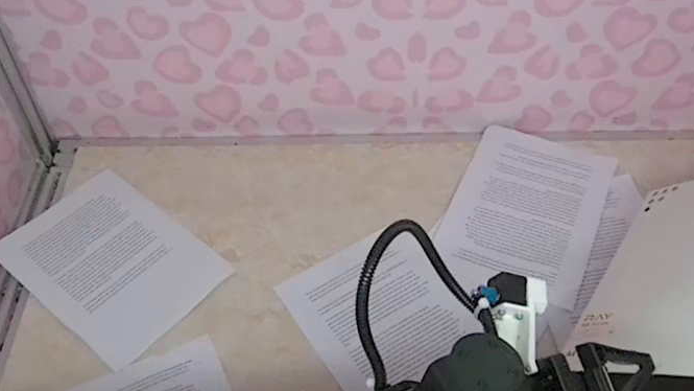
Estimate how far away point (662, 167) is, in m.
1.211
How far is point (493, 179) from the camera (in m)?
1.179
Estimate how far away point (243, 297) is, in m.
1.058
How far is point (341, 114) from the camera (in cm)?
123.3
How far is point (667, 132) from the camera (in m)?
1.267
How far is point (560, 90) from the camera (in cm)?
121.2
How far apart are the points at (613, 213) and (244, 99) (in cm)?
58.4
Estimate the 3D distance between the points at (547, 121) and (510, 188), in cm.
15.7
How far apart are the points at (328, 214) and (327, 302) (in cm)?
15.6
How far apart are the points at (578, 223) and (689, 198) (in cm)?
17.1
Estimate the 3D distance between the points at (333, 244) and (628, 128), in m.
0.527
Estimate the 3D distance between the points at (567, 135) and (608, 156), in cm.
7.7
